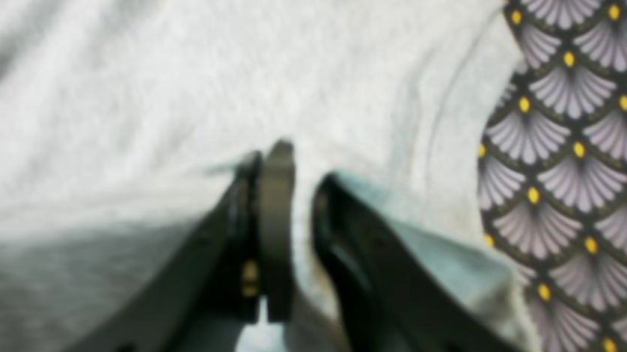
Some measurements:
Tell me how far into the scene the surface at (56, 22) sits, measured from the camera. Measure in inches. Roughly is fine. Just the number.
8
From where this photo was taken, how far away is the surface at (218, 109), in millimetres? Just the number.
190
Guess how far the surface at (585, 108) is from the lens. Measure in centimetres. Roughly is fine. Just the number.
18
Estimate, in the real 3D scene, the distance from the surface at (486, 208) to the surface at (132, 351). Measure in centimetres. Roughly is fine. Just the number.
15
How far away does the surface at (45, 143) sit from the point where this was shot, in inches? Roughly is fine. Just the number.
8
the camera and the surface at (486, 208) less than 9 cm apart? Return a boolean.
False
